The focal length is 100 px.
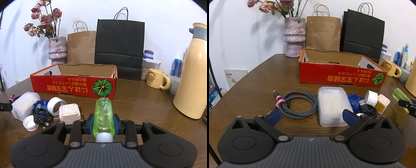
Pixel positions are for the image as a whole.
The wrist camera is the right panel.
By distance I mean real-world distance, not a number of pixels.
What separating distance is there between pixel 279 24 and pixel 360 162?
723mm

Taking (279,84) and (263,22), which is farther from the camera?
(263,22)

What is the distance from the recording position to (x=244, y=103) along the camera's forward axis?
0.21 meters

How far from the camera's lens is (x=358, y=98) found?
0.22 m

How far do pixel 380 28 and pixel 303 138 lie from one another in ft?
2.09

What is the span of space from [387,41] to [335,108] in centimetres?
72.2

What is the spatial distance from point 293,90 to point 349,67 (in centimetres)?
17.8

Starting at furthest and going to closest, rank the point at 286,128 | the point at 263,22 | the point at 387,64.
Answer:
the point at 263,22, the point at 387,64, the point at 286,128

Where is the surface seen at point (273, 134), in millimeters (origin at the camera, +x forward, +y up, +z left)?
(62, -36, 29)

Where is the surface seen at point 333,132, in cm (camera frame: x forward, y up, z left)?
(16.3, -8.6, -4.0)

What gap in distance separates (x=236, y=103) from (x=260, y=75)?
162mm

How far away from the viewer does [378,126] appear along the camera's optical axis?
0.07m

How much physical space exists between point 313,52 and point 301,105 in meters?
0.33

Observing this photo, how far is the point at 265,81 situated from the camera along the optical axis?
0.30m

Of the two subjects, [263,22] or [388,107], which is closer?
[388,107]

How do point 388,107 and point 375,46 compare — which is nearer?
point 388,107

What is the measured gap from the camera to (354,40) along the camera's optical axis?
453 mm

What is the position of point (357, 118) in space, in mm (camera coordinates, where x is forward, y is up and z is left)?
(96, -37, -52)

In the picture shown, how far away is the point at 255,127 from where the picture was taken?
80 mm

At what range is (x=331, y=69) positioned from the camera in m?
0.27

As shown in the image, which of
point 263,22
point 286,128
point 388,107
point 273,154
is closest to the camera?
point 273,154

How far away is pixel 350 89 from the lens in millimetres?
290

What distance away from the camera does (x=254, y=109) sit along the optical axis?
0.20 m
